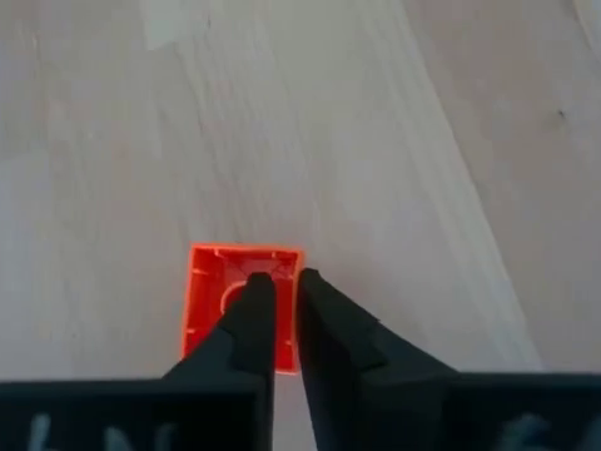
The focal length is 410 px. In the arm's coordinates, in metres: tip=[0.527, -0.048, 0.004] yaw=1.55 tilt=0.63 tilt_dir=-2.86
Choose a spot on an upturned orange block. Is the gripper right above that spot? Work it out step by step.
Upturned orange block: pixel (208, 285)
Going straight down, the gripper lands at: (295, 295)
Error right in the image: about -0.021 m
Error up in the image: about 0.003 m
Image right, in the arm's axes = (cos(yaw), sin(yaw)) = (cos(1.55), sin(1.55)) = (0.021, 1.000)
Image up, in the arm's axes = (-sin(yaw), cos(yaw)) = (-1.000, 0.021)
Move = error right * image right + error up * image up = -0.021 * (0.021, 1.000) + 0.003 * (-1.000, 0.021) = (-0.003, -0.021) m
Target = tip + move = (0.527, -0.048) + (-0.003, -0.021) = (0.524, -0.069) m
Distance to move = sqrt((-0.003)^2 + (-0.021)^2) = 0.021 m
Lined up (within 0.02 m)? 0.021 >= 0.02, so no
